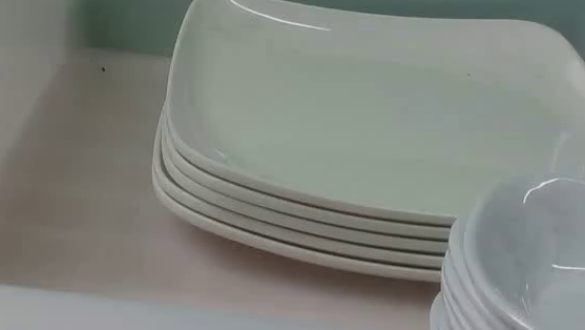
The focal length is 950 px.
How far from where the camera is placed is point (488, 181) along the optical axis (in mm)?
466

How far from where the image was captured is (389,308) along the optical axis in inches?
15.74

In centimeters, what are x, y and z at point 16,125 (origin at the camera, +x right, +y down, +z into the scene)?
(-14.3, -2.0, 48.8)

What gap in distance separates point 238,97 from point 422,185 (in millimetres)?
106

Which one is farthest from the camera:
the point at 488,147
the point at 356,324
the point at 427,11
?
the point at 427,11

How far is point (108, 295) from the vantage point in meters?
0.388

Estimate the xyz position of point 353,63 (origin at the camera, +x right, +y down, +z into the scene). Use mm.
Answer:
(35, -58, 541)

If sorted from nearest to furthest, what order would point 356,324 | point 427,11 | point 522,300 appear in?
1. point 522,300
2. point 356,324
3. point 427,11

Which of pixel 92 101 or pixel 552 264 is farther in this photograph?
pixel 92 101

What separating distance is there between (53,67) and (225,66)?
0.359 feet

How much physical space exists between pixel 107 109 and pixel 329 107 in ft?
0.414

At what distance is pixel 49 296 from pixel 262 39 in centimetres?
39.3

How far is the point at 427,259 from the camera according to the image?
15.00 inches

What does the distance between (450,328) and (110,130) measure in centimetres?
25.1

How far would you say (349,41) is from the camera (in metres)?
0.550

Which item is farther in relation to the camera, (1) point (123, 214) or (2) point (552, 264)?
(1) point (123, 214)

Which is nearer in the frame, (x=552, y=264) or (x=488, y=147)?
(x=552, y=264)

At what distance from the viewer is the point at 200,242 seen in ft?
1.399

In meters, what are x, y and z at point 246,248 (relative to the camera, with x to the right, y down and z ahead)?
(-0.021, 0.038, 0.424)

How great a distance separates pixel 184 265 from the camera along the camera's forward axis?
41.0cm

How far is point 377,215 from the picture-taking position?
376 mm

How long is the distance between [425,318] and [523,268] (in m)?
0.068

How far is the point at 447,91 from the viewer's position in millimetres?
533
